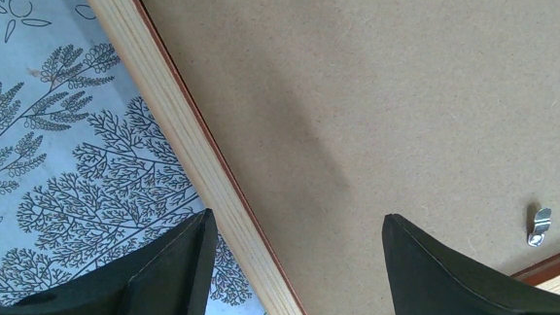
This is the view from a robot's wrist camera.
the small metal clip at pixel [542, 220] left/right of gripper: Right.
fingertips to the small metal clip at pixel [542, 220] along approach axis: 23 mm.
